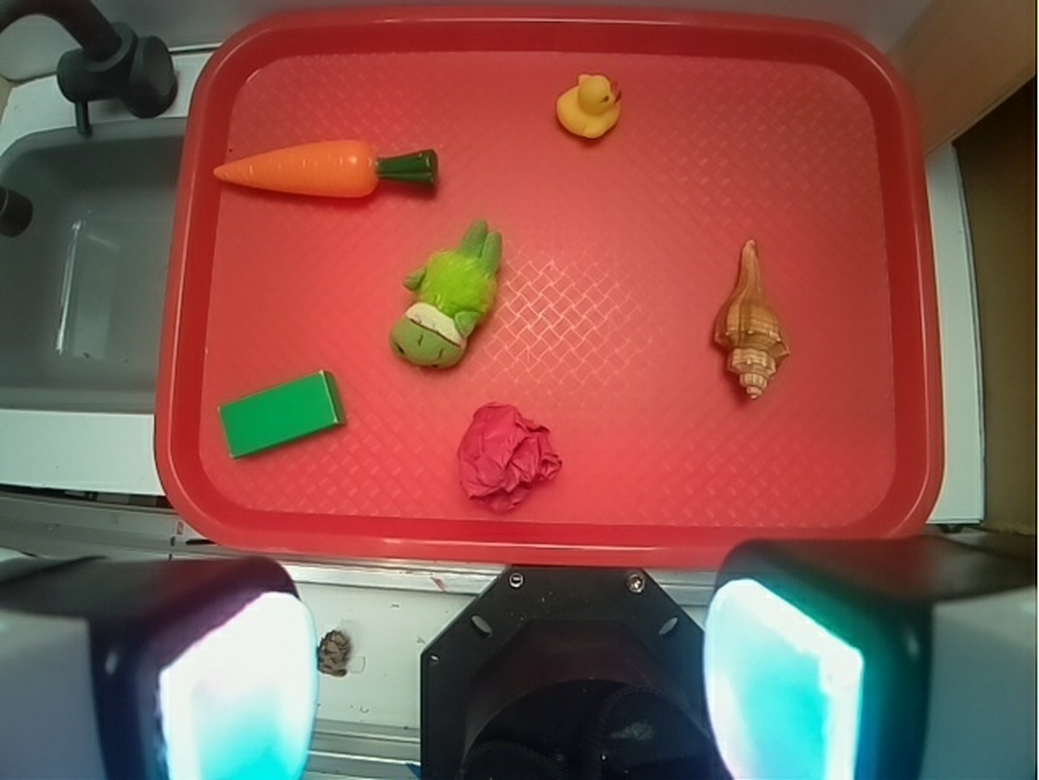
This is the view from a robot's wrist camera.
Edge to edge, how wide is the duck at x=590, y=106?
Approximately 31 millimeters.
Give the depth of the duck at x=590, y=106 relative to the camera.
Approximately 278 millimeters.
